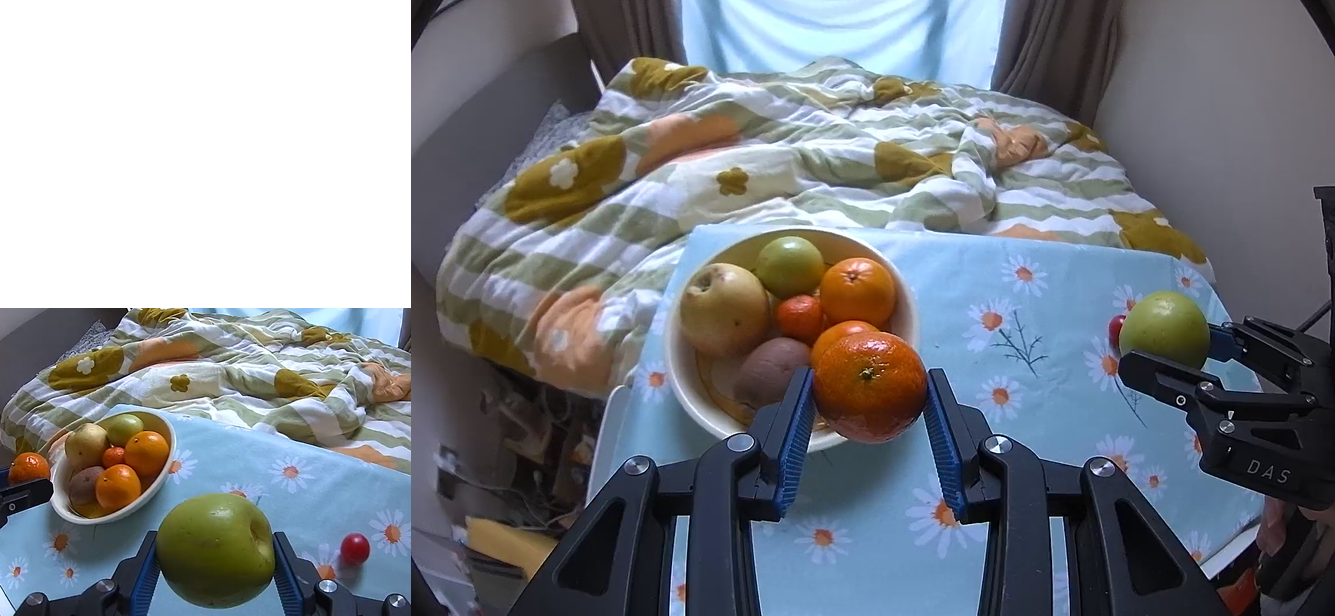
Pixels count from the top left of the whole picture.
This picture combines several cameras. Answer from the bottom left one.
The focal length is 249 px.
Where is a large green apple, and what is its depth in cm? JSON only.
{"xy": [216, 549], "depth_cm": 8.6}
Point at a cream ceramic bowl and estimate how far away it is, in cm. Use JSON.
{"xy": [169, 442], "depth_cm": 31.5}
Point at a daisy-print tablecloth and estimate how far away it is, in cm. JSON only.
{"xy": [335, 491], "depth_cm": 27.0}
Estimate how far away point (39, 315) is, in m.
0.885
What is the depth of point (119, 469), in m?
0.273
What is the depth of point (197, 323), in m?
0.816
